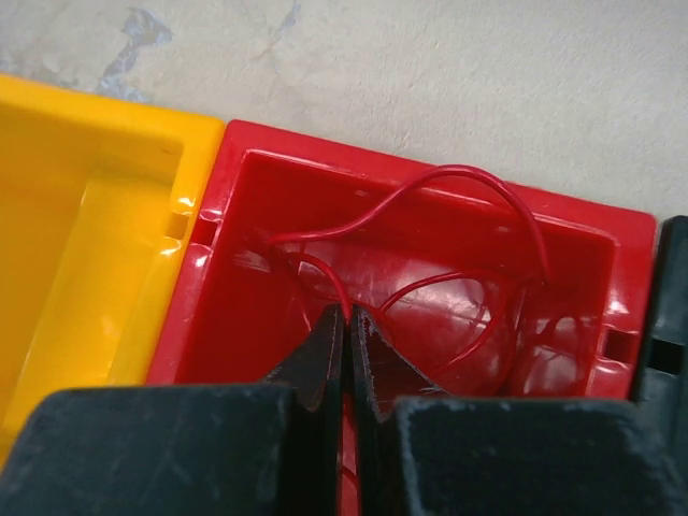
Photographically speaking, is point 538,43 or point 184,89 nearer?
point 538,43

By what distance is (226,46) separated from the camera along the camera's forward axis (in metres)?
0.218

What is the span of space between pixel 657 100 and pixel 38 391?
1.038 ft

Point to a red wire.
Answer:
[457,170]

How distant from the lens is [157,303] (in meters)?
0.119

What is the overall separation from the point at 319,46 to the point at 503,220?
0.147m

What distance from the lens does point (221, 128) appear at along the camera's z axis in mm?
126

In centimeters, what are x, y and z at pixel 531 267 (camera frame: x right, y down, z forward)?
(6.4, 0.1, 15.0)

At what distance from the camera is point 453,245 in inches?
6.04

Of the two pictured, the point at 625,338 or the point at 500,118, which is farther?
the point at 500,118

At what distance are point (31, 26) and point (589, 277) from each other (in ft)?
1.016

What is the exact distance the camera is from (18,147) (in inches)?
6.71

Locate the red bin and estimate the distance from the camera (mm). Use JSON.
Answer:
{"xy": [323, 151], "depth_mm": 119}

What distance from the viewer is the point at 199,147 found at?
4.89 inches

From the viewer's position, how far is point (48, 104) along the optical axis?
13.4 cm

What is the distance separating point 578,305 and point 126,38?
25.6 centimetres

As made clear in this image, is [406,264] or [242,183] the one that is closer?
[242,183]

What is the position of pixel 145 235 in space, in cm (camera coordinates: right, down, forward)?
(-10.2, -1.4, 20.7)

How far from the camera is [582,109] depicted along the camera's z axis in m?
0.188
